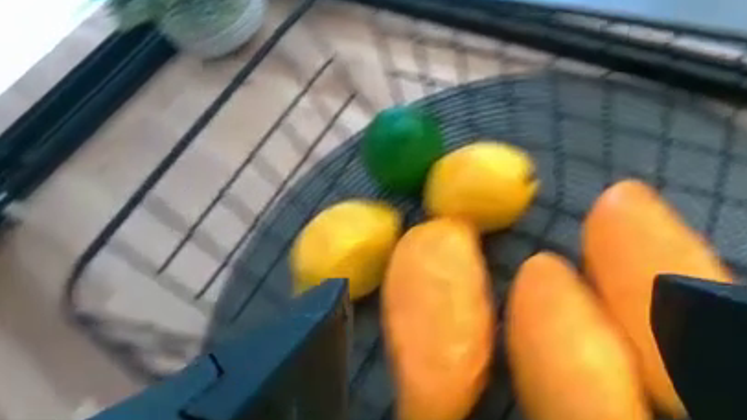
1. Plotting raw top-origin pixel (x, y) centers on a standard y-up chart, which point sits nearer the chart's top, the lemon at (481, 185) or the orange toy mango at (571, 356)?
The orange toy mango.
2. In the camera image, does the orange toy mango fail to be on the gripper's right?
No.
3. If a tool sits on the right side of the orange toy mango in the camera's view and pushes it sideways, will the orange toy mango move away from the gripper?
No.
